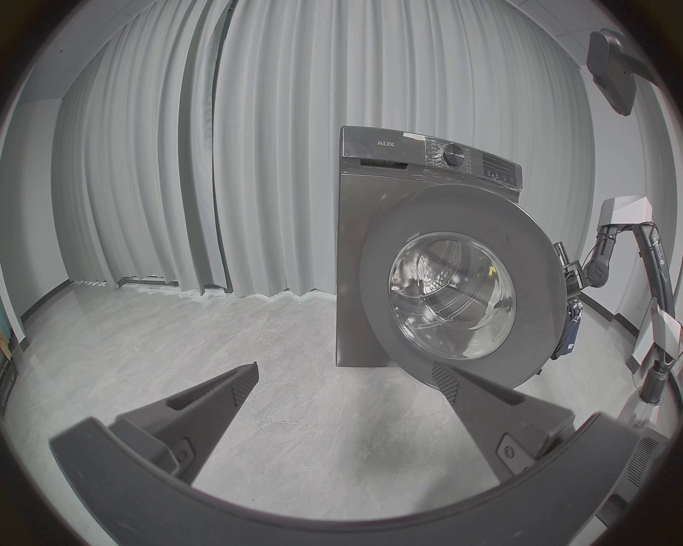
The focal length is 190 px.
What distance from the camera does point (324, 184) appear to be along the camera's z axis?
94.5 centimetres

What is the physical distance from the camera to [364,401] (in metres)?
0.587

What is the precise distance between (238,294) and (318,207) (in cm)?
79.2

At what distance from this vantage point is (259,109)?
719 mm

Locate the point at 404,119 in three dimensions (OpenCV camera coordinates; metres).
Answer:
(0.333, -0.804, 0.779)

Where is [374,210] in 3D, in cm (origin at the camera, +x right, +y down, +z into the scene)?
(8.6, -16.1, 46.6)

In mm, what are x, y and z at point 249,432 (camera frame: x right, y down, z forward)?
(-296, 519, 446)

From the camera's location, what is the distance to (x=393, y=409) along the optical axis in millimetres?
554

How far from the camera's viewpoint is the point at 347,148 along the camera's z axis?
39.5 centimetres

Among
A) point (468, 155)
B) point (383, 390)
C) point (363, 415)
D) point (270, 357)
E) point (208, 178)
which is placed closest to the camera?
point (468, 155)

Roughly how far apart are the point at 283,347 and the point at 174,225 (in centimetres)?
102.2

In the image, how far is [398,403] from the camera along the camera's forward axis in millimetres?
574

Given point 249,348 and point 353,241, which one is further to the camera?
point 249,348

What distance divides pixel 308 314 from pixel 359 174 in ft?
2.759

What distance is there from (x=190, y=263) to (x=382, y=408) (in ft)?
4.379

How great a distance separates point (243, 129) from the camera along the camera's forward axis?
2.478 ft

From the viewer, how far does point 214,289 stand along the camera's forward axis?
1.233m

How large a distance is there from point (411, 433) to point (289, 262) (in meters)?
1.039

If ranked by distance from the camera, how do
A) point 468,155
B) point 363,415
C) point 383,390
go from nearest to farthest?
point 468,155 < point 363,415 < point 383,390

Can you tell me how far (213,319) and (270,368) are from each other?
1.785ft

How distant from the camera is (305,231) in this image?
1078mm

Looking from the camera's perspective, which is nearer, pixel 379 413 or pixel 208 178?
pixel 379 413

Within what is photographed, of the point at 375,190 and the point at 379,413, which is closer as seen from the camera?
the point at 375,190
